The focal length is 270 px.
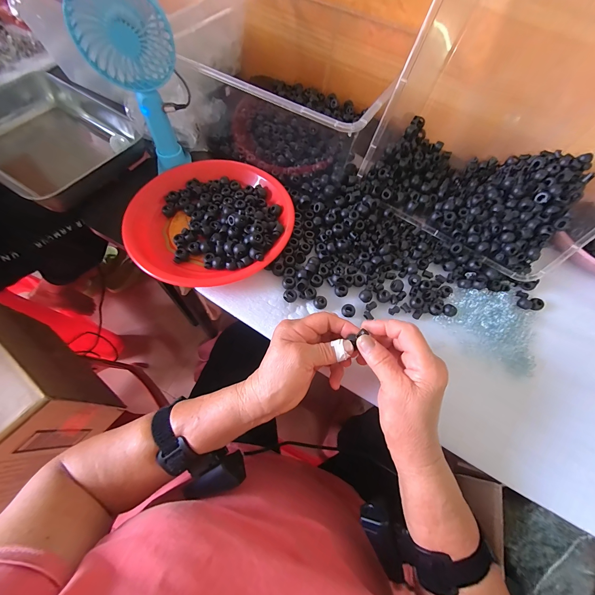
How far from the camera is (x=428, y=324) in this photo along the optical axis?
0.359 m

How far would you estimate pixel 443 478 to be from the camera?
0.239 metres

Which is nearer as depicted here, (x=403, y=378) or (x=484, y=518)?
(x=403, y=378)

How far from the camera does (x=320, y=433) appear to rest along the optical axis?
0.947m

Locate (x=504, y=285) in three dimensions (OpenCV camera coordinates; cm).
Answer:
(30.1, -1.8, 39.2)

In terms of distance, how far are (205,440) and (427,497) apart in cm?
21.3

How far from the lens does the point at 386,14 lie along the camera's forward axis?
439 millimetres

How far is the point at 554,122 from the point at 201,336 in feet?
3.603

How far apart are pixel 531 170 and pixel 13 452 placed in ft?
2.701

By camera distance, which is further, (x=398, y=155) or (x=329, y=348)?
(x=398, y=155)

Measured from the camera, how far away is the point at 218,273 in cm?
35.7

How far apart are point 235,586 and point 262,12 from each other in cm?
80.1

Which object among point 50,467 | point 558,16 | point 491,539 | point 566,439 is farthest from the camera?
point 491,539

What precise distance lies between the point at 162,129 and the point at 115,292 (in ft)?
2.809

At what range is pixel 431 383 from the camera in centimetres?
23.0

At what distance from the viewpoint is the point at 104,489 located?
10.40 inches

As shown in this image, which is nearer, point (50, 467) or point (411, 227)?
point (50, 467)

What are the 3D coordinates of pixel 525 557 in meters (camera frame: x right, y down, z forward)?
(0.382, 0.434, 0.451)

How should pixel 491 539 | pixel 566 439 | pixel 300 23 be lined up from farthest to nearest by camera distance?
pixel 300 23, pixel 491 539, pixel 566 439

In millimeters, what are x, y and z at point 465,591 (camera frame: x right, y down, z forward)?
(144, 251, 231)

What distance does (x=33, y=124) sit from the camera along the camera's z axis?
482 millimetres

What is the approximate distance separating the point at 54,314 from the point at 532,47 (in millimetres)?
1188

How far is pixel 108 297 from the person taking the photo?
102.7 cm
